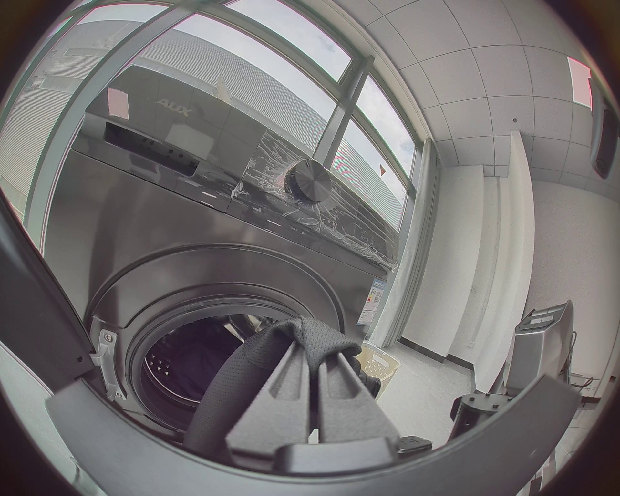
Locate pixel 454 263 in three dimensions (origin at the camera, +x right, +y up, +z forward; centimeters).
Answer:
(188.8, -19.6, 176.9)

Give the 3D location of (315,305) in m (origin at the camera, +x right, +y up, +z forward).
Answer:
(0.010, -0.097, 0.271)

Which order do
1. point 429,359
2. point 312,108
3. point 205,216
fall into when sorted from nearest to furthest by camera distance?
point 205,216
point 312,108
point 429,359

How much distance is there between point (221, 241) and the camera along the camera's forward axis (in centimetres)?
16.9

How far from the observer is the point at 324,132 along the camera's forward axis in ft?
3.636

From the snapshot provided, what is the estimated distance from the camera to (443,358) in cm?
151.3

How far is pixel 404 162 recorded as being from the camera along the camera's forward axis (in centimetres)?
183.1

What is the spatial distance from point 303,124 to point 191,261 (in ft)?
4.075

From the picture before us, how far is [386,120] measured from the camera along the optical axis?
149.4cm

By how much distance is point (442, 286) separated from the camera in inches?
71.35

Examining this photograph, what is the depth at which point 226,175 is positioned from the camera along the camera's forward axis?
6.00 inches

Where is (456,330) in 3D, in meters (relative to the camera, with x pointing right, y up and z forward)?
(1.811, -1.021, 1.527)

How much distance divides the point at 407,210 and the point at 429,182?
51.2 centimetres

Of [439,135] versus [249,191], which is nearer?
[249,191]

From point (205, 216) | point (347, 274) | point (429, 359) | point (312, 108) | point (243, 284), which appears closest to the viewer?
point (205, 216)

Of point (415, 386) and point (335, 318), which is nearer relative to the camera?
point (335, 318)

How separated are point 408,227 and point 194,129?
2162 millimetres

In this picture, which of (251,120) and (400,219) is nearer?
(251,120)

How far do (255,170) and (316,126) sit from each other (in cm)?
123.6

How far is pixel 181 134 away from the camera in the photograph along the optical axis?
0.390 feet

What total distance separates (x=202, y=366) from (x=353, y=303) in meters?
0.388

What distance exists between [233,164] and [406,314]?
2375 millimetres

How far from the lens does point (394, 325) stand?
1.715 meters
